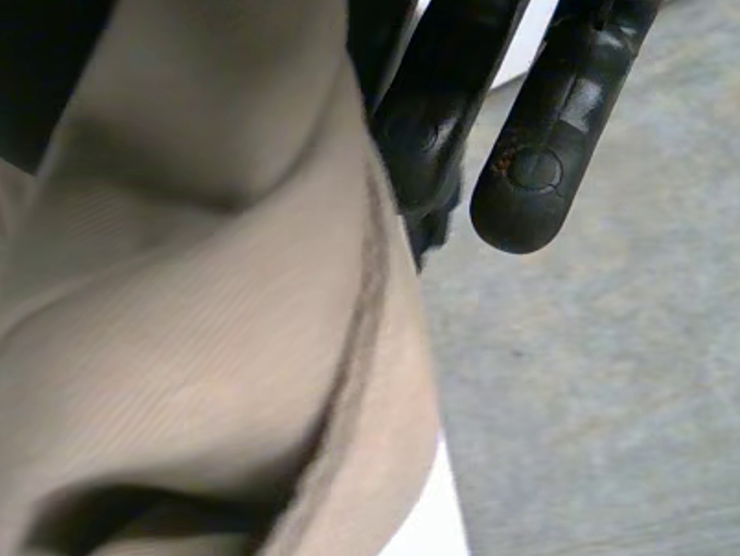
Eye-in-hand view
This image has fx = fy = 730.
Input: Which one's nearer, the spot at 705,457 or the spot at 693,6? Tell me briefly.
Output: Looks like the spot at 705,457.
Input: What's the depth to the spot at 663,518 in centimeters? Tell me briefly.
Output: Close to 66.4 cm.
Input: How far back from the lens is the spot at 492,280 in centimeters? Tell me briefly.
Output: That's 84.8 cm.
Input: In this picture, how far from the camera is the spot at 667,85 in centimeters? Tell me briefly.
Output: Close to 84.2 cm.
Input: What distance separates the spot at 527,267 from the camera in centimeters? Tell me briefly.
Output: Around 83.2 cm.
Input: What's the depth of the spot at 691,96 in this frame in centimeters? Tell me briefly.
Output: Depth: 82.2 cm.
